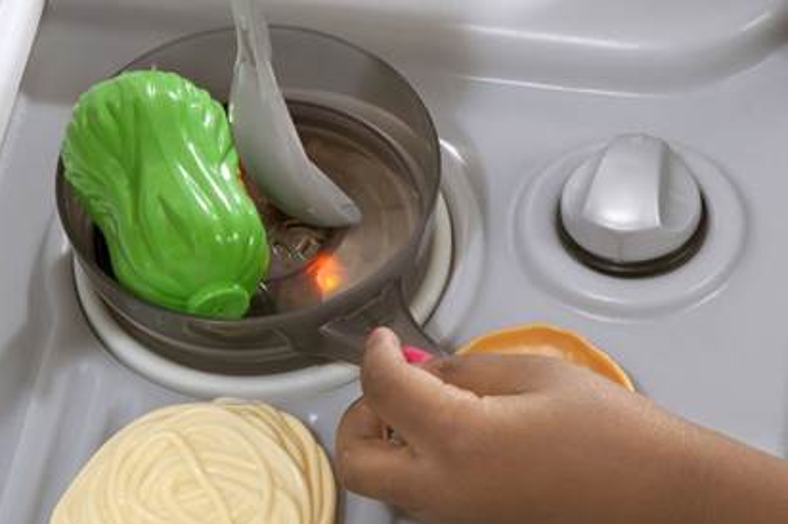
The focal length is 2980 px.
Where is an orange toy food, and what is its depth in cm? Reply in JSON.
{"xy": [549, 349], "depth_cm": 100.0}
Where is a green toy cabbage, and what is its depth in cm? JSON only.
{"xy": [167, 194], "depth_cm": 98.6}
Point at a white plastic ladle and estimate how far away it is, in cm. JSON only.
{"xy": [253, 56], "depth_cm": 101.2}
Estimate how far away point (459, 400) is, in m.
0.946
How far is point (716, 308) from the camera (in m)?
1.009
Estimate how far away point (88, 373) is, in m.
1.018
